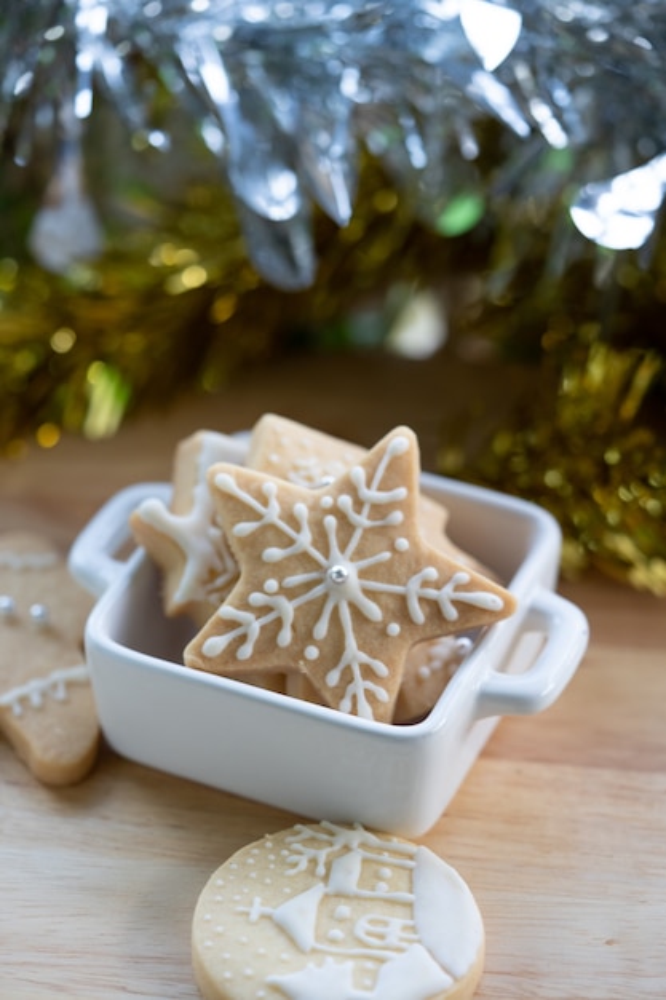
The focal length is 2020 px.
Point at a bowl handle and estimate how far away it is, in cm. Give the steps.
Pixel: (547, 662)
Endpoints: (502, 714), (575, 606)
Size in the image = √((575 − 502)² + (714 − 606)²) = 130 px
Physical size ≈ 3.2 cm
Distance = focal length × physical size ÷ size in the image = 2020 × 3.2 ÷ 130 = 49.7 cm
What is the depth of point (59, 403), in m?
0.619
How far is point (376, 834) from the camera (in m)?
0.487
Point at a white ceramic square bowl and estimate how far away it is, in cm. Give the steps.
Pixel: (310, 732)
Endpoints: (95, 689), (578, 660)
Size in the image = √((578 − 95)² + (689 − 660)²) = 484 px
Physical size ≈ 11.8 cm
Distance = focal length × physical size ÷ size in the image = 2020 × 11.8 ÷ 484 = 49.2 cm
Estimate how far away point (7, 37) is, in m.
0.534
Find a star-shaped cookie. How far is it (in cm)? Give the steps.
Pixel: (336, 580)
Endpoints: (233, 587), (502, 587)
Size in the image = 502 − 233 = 269 px
Physical size ≈ 6.4 cm
Distance = focal length × physical size ÷ size in the image = 2020 × 6.4 ÷ 269 = 48.1 cm
